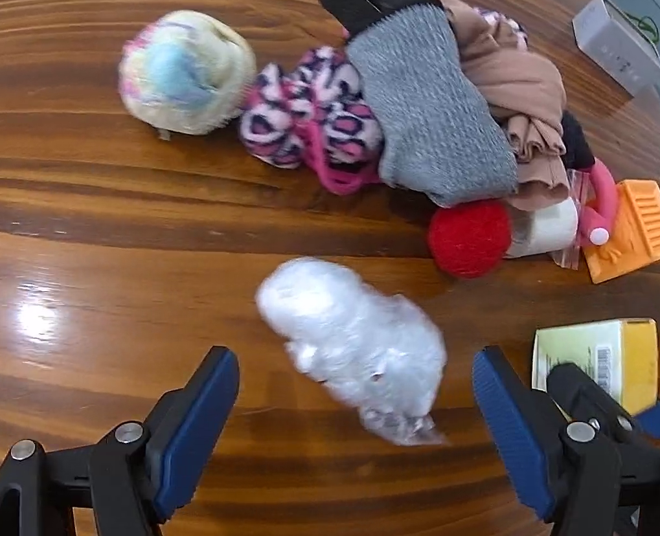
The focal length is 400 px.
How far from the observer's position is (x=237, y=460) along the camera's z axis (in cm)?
14.5

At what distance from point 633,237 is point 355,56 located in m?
0.193

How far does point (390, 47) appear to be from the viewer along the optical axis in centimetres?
14.4

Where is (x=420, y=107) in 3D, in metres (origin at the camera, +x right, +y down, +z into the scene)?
(0.035, -0.063, 0.145)

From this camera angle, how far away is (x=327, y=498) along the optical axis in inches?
5.87

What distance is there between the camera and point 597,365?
14.1 cm

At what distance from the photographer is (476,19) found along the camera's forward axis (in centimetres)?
15.3

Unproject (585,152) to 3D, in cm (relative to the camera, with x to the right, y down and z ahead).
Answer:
(14.8, -6.6, 19.1)

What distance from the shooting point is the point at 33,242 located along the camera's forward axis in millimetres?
144

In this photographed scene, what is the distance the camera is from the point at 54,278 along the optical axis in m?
0.143

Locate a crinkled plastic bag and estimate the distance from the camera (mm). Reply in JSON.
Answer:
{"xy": [350, 342], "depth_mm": 136}

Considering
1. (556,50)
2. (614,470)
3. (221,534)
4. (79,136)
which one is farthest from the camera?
(556,50)

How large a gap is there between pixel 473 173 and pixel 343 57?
0.083m

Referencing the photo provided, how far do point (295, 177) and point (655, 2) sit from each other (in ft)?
5.555

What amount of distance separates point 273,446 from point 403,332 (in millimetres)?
71

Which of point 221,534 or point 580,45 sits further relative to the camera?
point 580,45

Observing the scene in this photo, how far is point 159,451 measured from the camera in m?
0.071

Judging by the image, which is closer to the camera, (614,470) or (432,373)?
(614,470)
